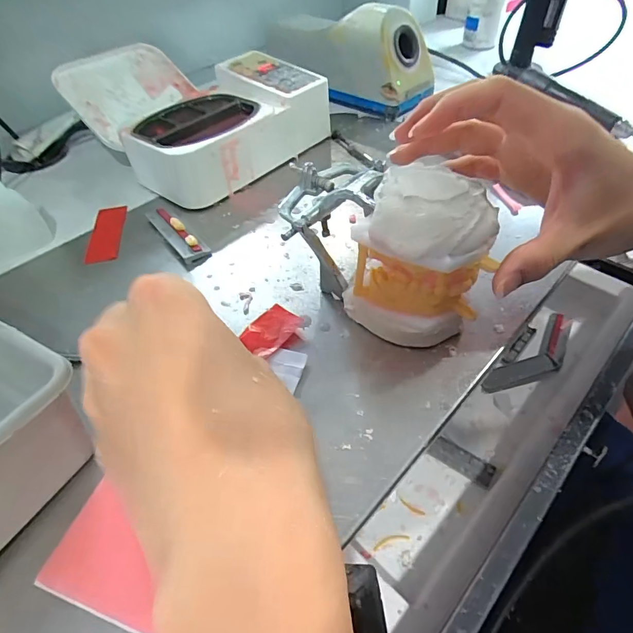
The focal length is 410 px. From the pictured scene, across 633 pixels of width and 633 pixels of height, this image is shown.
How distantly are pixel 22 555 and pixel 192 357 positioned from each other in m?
0.14

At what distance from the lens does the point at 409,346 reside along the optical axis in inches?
9.93

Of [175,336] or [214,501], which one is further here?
[175,336]

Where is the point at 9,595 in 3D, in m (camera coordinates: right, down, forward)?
(-0.132, 0.120, 0.176)

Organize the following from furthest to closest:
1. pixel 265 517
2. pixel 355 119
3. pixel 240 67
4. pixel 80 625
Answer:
pixel 355 119 → pixel 240 67 → pixel 80 625 → pixel 265 517

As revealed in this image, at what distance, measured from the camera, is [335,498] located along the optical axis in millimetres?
198

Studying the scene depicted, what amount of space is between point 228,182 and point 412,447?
28.3 centimetres

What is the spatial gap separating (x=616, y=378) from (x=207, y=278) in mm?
340

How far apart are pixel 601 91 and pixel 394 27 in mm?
696

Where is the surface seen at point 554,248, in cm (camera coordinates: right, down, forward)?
(12.0, -3.4, 20.6)

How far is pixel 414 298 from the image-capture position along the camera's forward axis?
235 mm

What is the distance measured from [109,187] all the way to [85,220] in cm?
5.4

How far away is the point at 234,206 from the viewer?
375mm

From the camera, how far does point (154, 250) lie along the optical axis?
12.93 inches

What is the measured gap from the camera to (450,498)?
35.9cm

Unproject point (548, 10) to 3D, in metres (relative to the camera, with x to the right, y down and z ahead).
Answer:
(0.276, -0.365, 0.488)

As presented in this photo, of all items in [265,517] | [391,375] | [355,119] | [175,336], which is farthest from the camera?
[355,119]

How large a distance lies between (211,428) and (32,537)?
0.14 meters

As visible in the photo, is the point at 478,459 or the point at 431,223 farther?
the point at 478,459

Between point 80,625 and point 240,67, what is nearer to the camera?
point 80,625

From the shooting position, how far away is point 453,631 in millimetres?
232

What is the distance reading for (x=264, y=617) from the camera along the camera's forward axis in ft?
0.30

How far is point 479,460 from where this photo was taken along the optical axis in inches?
14.75
